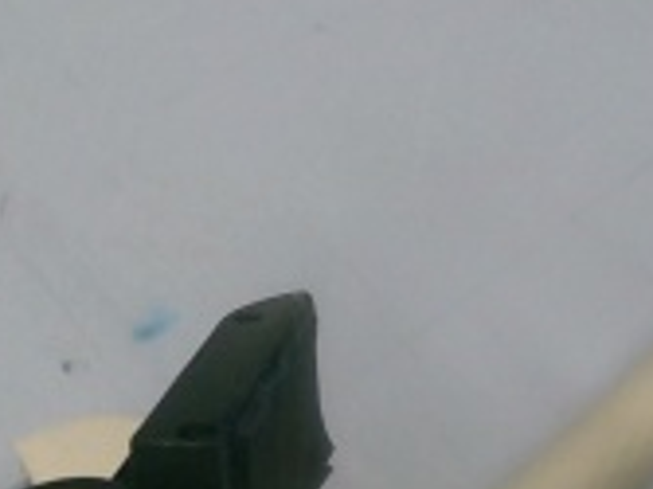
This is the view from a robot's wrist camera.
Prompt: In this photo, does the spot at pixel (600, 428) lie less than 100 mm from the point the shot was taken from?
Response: no

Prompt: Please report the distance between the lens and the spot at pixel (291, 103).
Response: approximately 288 mm

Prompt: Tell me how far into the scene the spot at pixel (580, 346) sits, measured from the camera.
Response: approximately 225 mm

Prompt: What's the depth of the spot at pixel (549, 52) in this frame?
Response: approximately 309 mm

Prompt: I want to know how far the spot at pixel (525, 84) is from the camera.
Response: approximately 298 mm

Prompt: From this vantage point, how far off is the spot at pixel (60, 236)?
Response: approximately 250 mm

